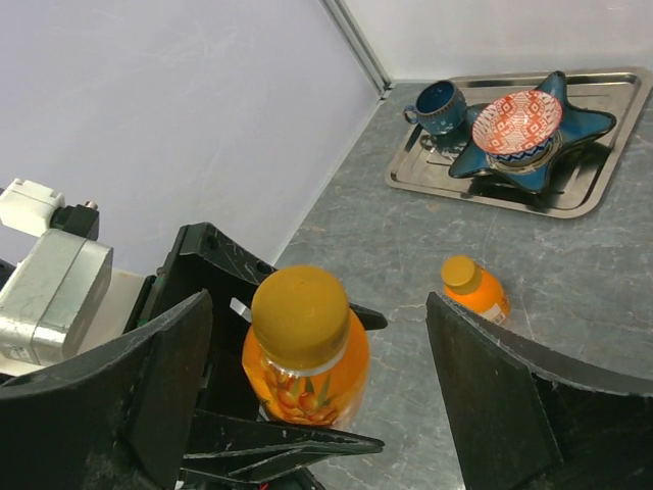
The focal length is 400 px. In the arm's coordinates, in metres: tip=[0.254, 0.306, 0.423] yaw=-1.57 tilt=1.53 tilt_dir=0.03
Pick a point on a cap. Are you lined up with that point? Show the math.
Cap: at (300, 303)
Where the gripper would land if lowered vertically: (337, 314)
Error right in the picture ~ -0.013 m
Error up in the picture ~ 0.006 m
Picture right, in the arm's axes = (cos(yaw), sin(yaw)) = (cos(-1.57), sin(-1.57)) = (0.001, -1.000)
Picture up, in the arm's axes = (-sin(yaw), cos(yaw)) = (1.000, 0.001)
Move = error right * picture right + error up * picture up = -0.013 * (0.001, -1.000) + 0.006 * (1.000, 0.001) = (0.006, 0.013) m
New position = tip + move = (0.254, 0.306) + (0.006, 0.013) = (0.260, 0.319) m
Length of the move = sqrt(0.006**2 + 0.013**2) = 0.014 m
Lined up (within 0.02 m)? 0.014 < 0.02, so yes
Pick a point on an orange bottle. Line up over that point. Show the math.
Orange bottle: at (307, 349)
Where the gripper would land if lowered vertically: (337, 314)
Error right in the picture ~ -0.013 m
Error up in the picture ~ -0.012 m
Picture right, in the arm's axes = (cos(yaw), sin(yaw)) = (cos(-1.57), sin(-1.57)) = (0.001, -1.000)
Picture up, in the arm's axes = (-sin(yaw), cos(yaw)) = (1.000, 0.001)
Move = error right * picture right + error up * picture up = -0.013 * (0.001, -1.000) + (-0.012) * (1.000, 0.001) = (-0.012, 0.013) m
New position = tip + move = (0.254, 0.306) + (-0.012, 0.013) = (0.242, 0.319) m
Length of the move = sqrt((-0.012)**2 + 0.013**2) = 0.018 m
Already lined up (within 0.02 m)? 0.018 < 0.02, so yes
